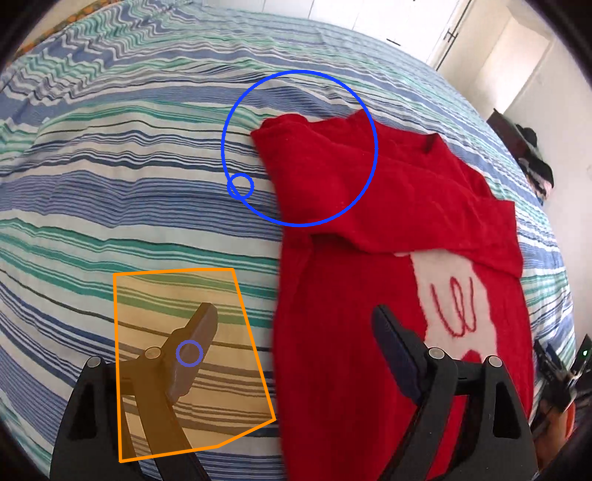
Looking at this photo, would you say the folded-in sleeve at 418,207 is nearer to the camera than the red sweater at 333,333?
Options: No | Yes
No
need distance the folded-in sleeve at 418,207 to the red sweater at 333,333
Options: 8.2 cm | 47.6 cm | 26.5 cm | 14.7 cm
14.7 cm
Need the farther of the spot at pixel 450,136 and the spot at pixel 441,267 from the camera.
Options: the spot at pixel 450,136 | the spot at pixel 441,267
the spot at pixel 450,136
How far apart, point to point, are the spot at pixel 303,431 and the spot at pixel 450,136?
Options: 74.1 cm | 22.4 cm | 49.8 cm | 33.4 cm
49.8 cm
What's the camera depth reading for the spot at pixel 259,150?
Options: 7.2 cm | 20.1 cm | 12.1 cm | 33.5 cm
20.1 cm
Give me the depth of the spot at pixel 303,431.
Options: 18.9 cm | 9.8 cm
9.8 cm
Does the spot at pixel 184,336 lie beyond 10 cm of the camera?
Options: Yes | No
No
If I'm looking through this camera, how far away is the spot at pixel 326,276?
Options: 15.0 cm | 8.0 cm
15.0 cm
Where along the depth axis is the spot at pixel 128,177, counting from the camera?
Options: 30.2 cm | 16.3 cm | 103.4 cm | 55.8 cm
16.3 cm
